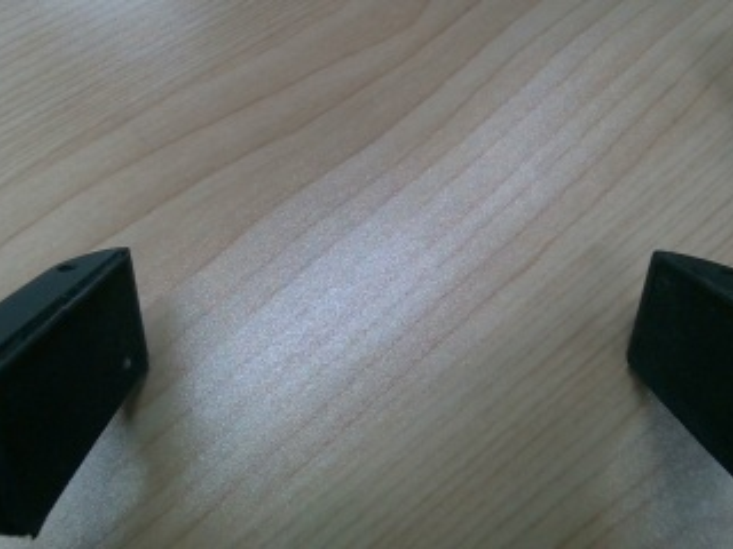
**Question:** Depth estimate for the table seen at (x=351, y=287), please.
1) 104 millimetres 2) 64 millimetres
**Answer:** 1) 104 millimetres

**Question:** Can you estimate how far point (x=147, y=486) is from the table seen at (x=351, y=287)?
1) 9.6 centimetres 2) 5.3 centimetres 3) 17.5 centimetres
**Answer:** 2) 5.3 centimetres

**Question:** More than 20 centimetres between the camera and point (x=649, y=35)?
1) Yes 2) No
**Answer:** 2) No

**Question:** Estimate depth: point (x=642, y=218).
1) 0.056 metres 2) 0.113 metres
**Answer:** 2) 0.113 metres

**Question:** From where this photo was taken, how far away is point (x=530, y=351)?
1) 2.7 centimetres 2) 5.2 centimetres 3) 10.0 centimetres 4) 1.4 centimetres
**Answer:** 3) 10.0 centimetres

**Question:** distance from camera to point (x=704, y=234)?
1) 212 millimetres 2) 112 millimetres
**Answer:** 2) 112 millimetres

